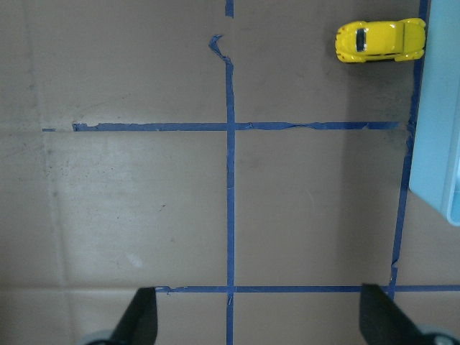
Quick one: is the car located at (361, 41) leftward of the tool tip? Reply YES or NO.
NO
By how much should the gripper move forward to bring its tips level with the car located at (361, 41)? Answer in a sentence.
Projected onto the approach axis, the distance from the fingertips to the car located at (361, 41) comes to 0.241 meters.
